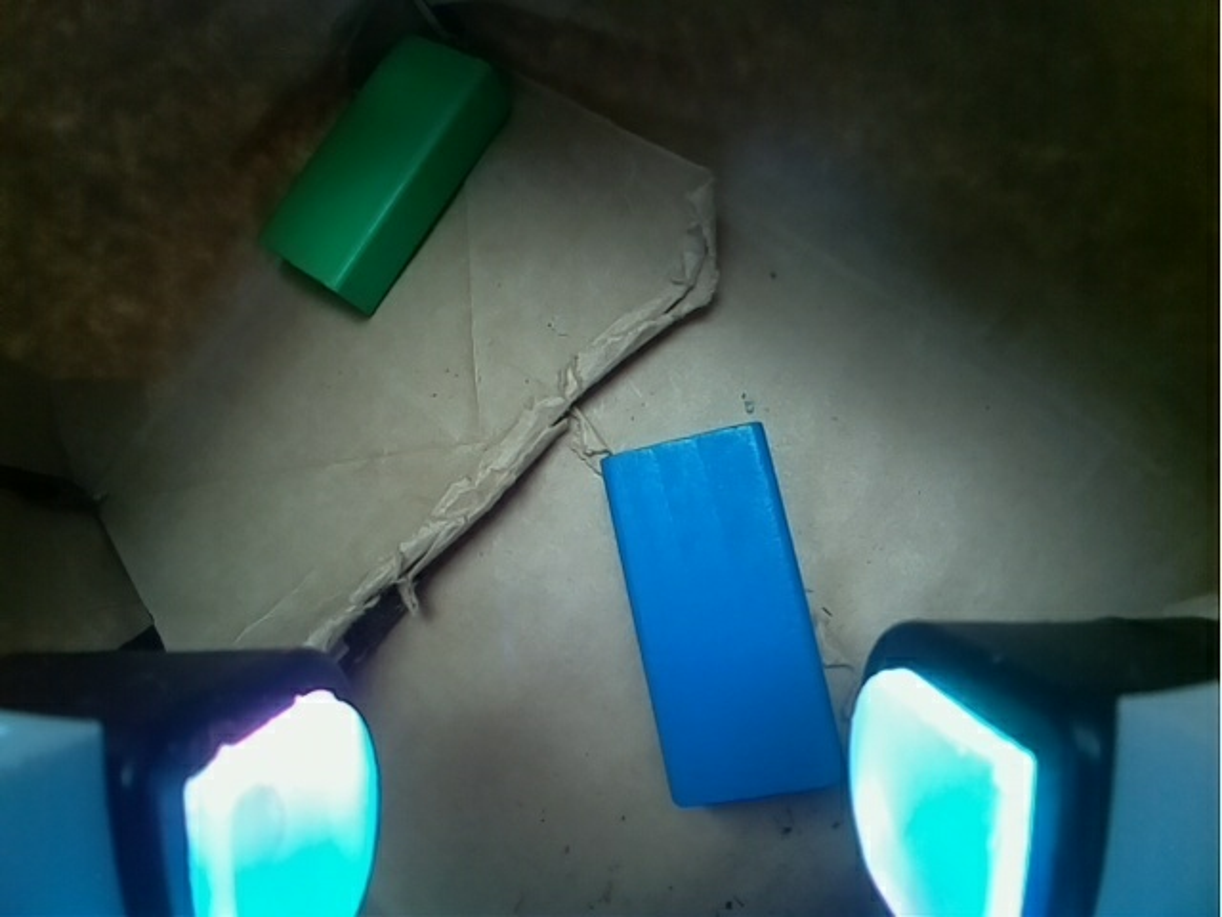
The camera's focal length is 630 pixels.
Can you estimate how wide the blue block actually is?

2.8 centimeters

how long the blue block is?

5.9 centimeters

The blue block — depth?

10.6 centimeters

